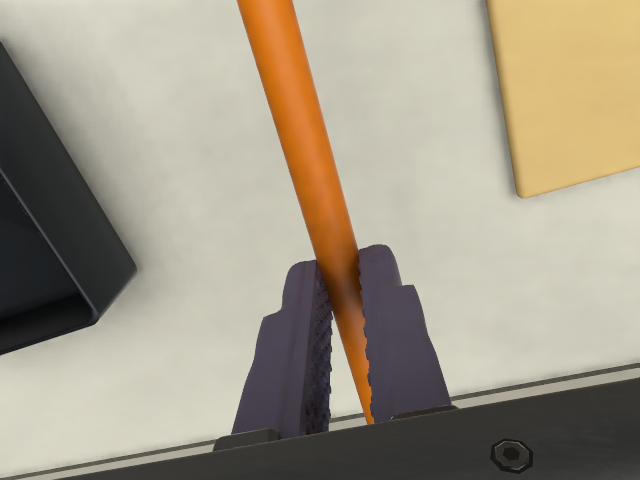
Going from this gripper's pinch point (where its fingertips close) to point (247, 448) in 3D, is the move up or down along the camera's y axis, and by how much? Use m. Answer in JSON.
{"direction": "down", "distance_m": 0.017}

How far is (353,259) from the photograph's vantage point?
0.142 meters

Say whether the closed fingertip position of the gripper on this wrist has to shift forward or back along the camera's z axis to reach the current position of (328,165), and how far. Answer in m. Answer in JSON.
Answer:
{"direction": "back", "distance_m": 0.022}

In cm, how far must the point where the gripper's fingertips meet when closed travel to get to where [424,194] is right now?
10.4

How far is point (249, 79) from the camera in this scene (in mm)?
216

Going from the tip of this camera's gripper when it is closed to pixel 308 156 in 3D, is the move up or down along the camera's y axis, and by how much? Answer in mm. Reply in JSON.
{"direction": "up", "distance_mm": 37}

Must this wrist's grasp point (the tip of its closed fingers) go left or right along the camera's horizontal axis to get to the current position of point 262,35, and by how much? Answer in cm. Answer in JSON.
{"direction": "left", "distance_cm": 2.3}

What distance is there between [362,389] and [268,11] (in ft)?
0.411

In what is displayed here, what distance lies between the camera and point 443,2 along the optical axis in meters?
0.200

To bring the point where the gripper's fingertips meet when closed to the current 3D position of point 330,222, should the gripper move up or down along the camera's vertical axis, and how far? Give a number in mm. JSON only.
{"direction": "up", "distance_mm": 18}

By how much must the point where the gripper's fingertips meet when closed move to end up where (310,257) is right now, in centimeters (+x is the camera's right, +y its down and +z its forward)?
(-1.4, -0.3, 10.2)

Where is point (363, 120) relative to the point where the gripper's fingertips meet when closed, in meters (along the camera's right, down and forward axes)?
(0.013, -0.072, 0.070)

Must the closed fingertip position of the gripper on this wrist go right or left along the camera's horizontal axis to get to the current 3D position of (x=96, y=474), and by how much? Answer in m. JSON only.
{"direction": "left", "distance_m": 0.043}

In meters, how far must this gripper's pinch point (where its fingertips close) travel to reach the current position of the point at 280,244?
0.105

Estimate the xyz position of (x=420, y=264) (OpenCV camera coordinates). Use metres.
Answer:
(0.057, 0.014, 0.254)

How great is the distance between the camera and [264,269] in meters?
0.259

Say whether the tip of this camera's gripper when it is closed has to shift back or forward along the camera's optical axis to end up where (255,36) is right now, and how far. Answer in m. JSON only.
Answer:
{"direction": "back", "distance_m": 0.036}

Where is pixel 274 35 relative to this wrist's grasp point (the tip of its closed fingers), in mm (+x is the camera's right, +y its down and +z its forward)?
(-20, -65, -38)
